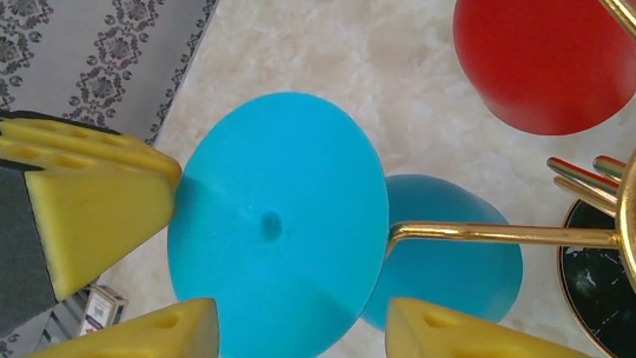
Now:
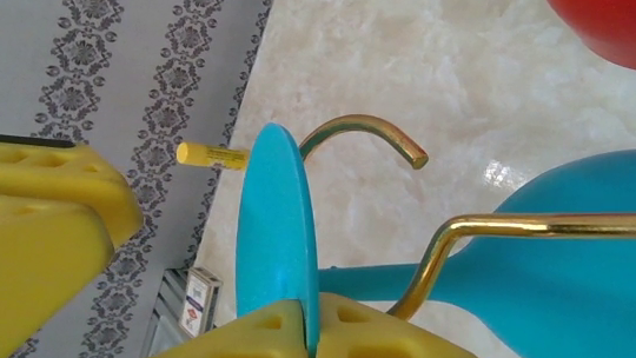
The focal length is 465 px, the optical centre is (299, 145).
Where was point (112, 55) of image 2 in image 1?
[34, 56]
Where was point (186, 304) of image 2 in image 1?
[85, 324]
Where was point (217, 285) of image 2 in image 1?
[122, 304]
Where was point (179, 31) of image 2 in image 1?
[109, 40]
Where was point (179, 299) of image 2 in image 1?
[76, 319]
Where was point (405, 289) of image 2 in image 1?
moved
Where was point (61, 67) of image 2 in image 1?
out of view
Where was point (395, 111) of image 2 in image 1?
hidden
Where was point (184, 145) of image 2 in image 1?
hidden
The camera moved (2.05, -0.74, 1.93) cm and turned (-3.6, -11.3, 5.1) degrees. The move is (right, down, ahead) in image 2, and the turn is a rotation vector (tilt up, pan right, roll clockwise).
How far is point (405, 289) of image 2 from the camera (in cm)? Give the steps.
Same point in image 1: it moved, so can't triangulate
Depth ≈ 11.4 cm
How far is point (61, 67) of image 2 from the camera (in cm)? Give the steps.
Same point in image 1: out of view, so can't triangulate
Depth ≈ 56.3 cm
